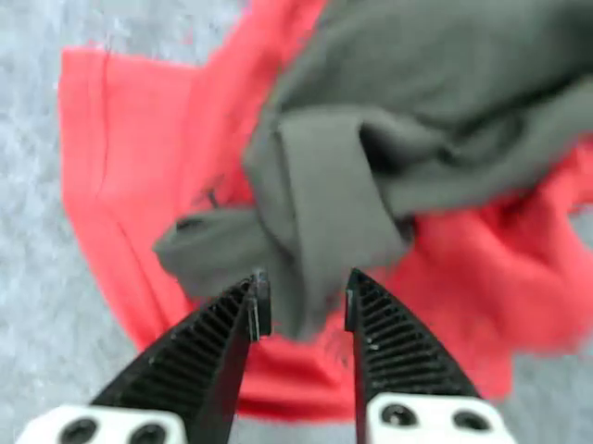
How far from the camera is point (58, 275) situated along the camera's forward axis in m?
0.182

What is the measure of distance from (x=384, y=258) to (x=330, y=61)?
0.073 metres

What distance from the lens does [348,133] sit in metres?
0.146

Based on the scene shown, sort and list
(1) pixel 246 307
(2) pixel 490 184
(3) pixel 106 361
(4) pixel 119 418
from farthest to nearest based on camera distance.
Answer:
1. (3) pixel 106 361
2. (2) pixel 490 184
3. (1) pixel 246 307
4. (4) pixel 119 418

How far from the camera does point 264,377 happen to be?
176mm

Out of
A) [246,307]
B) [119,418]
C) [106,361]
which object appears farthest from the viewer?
[106,361]

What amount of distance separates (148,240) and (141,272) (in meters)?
0.014

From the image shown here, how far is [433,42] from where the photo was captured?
0.147 m

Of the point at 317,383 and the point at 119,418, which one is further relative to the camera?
the point at 317,383

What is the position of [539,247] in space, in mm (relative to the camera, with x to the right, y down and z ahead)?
(92, 11, 153)

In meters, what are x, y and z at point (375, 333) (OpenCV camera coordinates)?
(0.021, 0.027, 0.099)

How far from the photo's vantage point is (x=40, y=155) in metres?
0.175

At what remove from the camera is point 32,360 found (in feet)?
0.633

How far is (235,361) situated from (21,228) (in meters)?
0.127

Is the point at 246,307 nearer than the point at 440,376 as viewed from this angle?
No

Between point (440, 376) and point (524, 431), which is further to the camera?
point (524, 431)

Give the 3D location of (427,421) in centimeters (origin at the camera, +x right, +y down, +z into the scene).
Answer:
(2.4, 3.4, 7.1)

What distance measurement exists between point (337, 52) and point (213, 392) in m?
0.119

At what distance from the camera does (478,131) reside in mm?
154

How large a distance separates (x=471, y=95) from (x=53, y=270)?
0.592 feet

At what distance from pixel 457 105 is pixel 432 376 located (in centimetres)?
10.2

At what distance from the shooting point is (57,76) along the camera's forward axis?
0.552ft

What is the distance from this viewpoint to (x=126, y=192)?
0.177m
